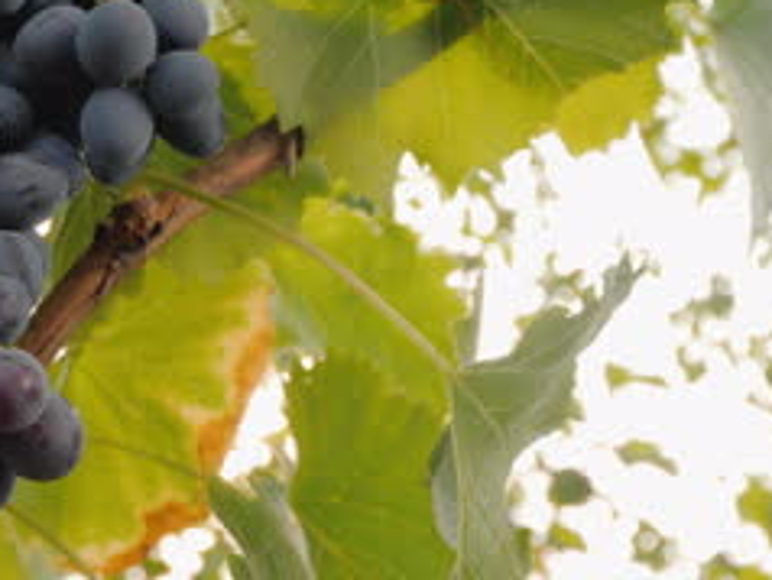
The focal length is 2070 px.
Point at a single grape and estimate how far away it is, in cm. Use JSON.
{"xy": [115, 134], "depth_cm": 46.5}
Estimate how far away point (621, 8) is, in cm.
58.7
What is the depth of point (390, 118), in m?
0.606
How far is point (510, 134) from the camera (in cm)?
61.4
